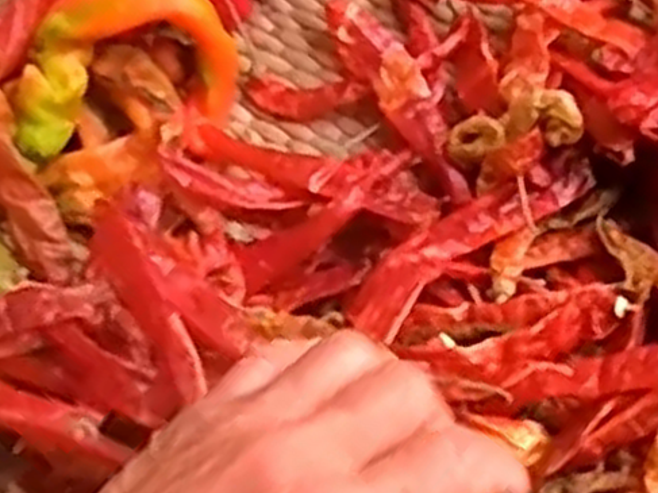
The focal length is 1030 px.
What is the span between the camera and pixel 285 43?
1.554ft

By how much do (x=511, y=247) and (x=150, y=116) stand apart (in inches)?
6.09

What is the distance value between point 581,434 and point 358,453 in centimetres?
9.5

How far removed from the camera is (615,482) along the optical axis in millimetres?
340

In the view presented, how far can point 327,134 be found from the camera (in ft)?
1.490

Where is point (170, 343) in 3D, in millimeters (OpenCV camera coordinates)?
(-50, 32, 345)

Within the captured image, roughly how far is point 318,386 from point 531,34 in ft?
0.670

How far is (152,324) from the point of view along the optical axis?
1.153 ft

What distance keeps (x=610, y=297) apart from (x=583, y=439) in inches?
2.23

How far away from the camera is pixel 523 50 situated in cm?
42.0

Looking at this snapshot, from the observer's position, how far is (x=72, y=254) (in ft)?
1.367

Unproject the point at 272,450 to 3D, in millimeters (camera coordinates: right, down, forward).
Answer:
(-13, 51, 260)

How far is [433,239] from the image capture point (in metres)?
0.390

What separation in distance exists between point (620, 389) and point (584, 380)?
13 mm

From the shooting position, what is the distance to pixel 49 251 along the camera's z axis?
0.413 meters

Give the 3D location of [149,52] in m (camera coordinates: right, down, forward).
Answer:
(-0.073, -0.081, 0.450)

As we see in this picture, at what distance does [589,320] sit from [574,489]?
6.0 cm

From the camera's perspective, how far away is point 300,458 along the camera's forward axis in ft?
0.858
